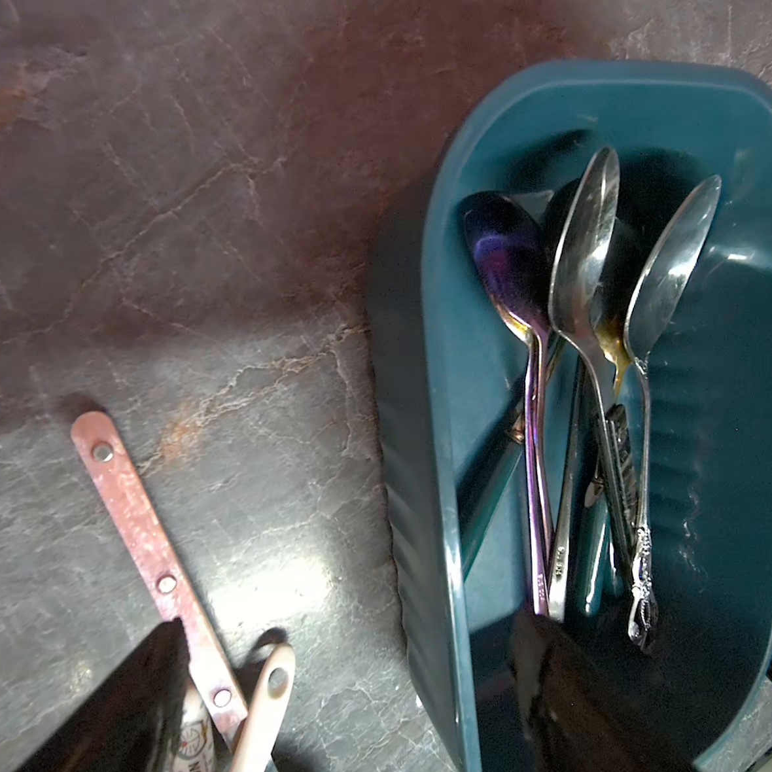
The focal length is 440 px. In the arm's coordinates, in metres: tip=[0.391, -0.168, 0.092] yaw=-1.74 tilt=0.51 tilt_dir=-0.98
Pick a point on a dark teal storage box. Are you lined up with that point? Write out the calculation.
Dark teal storage box: pixel (691, 121)
Where the gripper would land: (274, 506)
Gap right in the image ≈ 0.131 m
Gap up in the image ≈ 0.127 m
Image right, in the arm's axes = (cos(yaw), sin(yaw)) = (cos(-1.74), sin(-1.74)) = (-0.168, -0.986)
Image up, in the arm's axes = (-sin(yaw), cos(yaw)) = (0.986, -0.168)
Move = gap right · image right + gap up · image up = 0.131 · (-0.168, -0.986) + 0.127 · (0.986, -0.168) = (0.103, -0.151) m
Goal = tip + move = (0.391, -0.168) + (0.103, -0.151) = (0.494, -0.319) m
Distance to move = √(0.103² + (-0.151)²) = 0.183 m
Lined up (within 0.02 m)? 0.183 ≥ 0.02, so no
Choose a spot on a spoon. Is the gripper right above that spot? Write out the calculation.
Spoon: pixel (498, 227)
Where the gripper would land: (274, 506)
Gap right in the image ≈ 0.089 m
Gap up in the image ≈ 0.099 m
Image right, in the arm's axes = (cos(yaw), sin(yaw)) = (cos(-1.74), sin(-1.74)) = (-0.168, -0.986)
Image up, in the arm's axes = (-sin(yaw), cos(yaw)) = (0.986, -0.168)
Move = gap right · image right + gap up · image up = 0.089 · (-0.168, -0.986) + 0.099 · (0.986, -0.168) = (0.083, -0.104) m
Goal = tip + move = (0.391, -0.168) + (0.083, -0.104) = (0.474, -0.272) m
Distance to move = √(0.083² + (-0.104)²) = 0.133 m
Lined up (within 0.02 m)? 0.133 ≥ 0.02, so no
